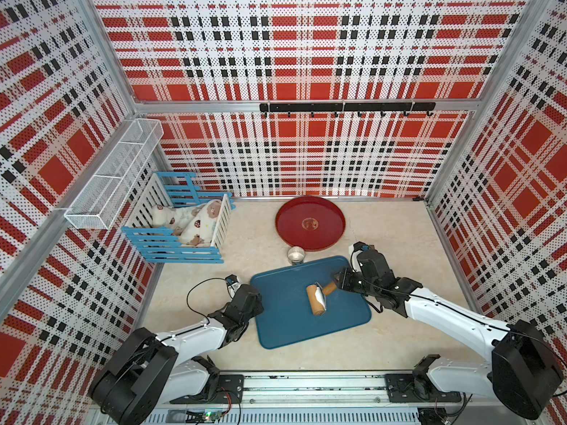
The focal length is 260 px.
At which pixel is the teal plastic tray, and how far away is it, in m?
(288, 317), 0.872 m
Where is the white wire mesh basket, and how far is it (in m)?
(98, 203), 0.704 m
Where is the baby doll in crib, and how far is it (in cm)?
(194, 225), 105.5 cm
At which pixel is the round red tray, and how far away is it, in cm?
(310, 223), 114.2 cm
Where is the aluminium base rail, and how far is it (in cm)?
(210, 399), 72.1 cm
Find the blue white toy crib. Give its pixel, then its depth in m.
(175, 189), 1.190 m
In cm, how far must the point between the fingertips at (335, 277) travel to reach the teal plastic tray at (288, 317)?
20.4
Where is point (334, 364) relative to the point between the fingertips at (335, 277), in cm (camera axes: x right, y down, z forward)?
-1.0, 25.1, -5.1
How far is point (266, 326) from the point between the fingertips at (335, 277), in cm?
27.3
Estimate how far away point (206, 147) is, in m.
1.079
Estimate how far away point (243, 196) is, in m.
1.286
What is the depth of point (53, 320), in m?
0.625
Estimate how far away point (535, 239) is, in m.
0.734
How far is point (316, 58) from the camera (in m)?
0.819
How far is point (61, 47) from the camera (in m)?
0.650
